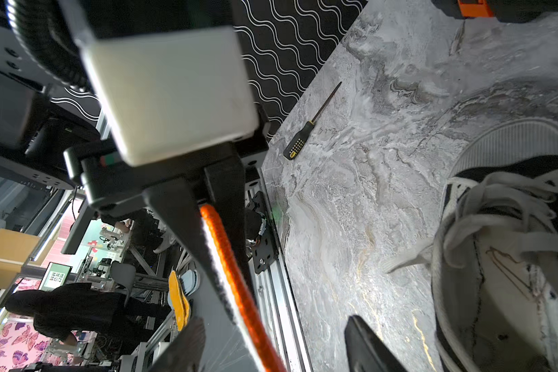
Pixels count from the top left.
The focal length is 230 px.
Left or right of the gripper: the shoe near (502, 319)? Tell me briefly.
The shoe near (502, 319) is positioned to the gripper's right.
How much further along its pointing direction must the tool tip go to reach the level of the shoe near (502, 319)? In meters, please. Roughly is fine. Tell me briefly.
The approach depth from the fingertips to the shoe near (502, 319) is about 0.06 m.
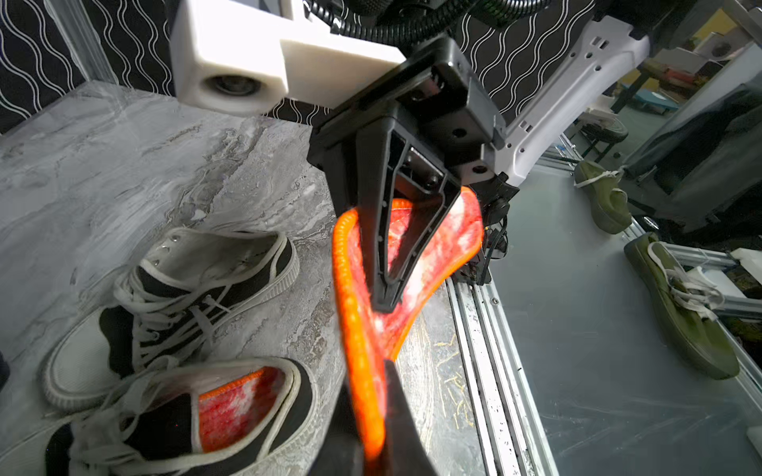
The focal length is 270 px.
Left or right of the gripper: the sneaker near (218, 399)? Tell me briefly.
The sneaker near (218, 399) is positioned to the gripper's left.
How much further along its pointing direction must the tool tip go to reach the level of the sneaker near (218, 399)? In meters, please. Roughly is fine. Tell me briefly.
The approach depth from the fingertips to the sneaker near (218, 399) is about 0.09 m.
